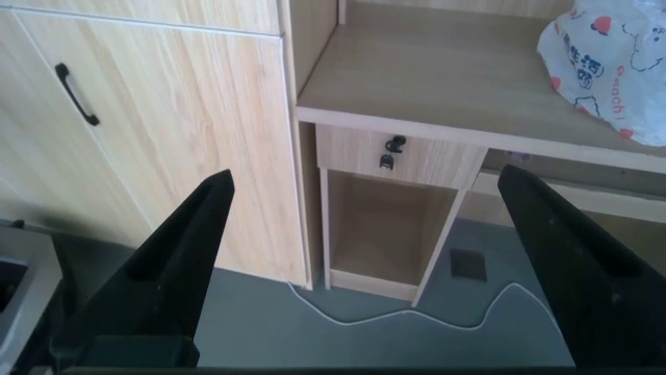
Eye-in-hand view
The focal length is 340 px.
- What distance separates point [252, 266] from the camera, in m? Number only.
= 0.979
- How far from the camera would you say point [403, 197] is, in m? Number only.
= 1.135
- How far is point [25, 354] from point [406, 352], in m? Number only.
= 0.898
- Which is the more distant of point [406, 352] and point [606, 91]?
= point [406, 352]
